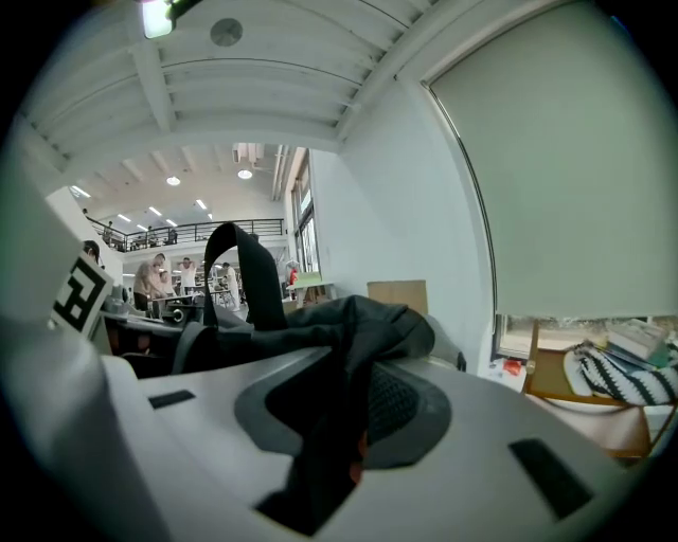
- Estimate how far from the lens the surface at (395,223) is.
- The surface at (395,223) sits about 116.9 cm away.
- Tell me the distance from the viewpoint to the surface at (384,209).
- Around 125.4 cm.
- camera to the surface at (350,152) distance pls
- Approximately 156.3 cm.
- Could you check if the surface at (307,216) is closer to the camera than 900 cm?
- Yes
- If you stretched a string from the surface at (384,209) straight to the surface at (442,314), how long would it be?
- The distance is about 91.1 cm.
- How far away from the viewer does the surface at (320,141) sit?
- Maybe 151.6 cm.
